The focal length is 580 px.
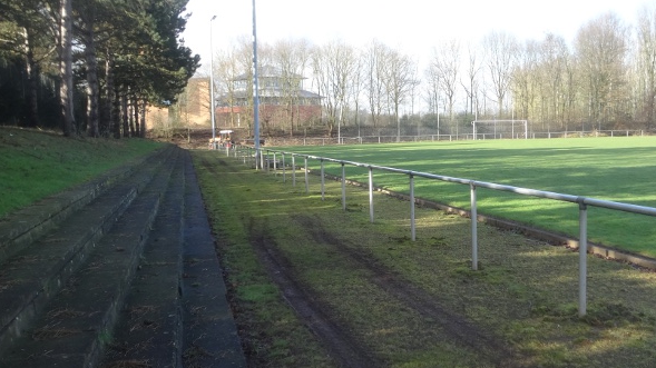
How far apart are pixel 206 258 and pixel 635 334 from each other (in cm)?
487

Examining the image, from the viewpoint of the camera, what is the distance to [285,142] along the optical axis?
7467 centimetres

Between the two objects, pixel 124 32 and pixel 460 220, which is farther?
pixel 124 32

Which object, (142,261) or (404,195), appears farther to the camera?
(404,195)

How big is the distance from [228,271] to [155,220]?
3405mm

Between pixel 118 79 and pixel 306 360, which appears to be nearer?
pixel 306 360

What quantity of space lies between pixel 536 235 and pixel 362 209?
4.08 meters

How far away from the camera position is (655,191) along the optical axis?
11.8m

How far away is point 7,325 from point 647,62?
85.4 meters

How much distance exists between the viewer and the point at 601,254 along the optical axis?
6623 mm

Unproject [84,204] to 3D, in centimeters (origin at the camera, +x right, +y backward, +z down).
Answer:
(-354, -887, 30)

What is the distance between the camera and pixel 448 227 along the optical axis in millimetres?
9046

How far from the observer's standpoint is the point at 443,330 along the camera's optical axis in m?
4.27

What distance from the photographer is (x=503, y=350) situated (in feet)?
12.5

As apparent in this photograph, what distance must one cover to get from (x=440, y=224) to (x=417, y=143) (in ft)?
176

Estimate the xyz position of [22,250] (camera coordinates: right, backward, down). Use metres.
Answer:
(-2.78, -5.61, 0.62)

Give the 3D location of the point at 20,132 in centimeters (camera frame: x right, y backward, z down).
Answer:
(-956, -1930, -158)

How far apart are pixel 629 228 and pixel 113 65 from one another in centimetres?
3385

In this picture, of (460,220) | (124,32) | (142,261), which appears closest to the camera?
(142,261)

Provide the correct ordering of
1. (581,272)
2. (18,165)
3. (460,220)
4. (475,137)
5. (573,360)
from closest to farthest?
1. (573,360)
2. (581,272)
3. (460,220)
4. (18,165)
5. (475,137)

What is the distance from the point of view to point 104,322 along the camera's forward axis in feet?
12.9

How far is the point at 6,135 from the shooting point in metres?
17.2

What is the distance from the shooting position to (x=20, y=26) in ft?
79.3
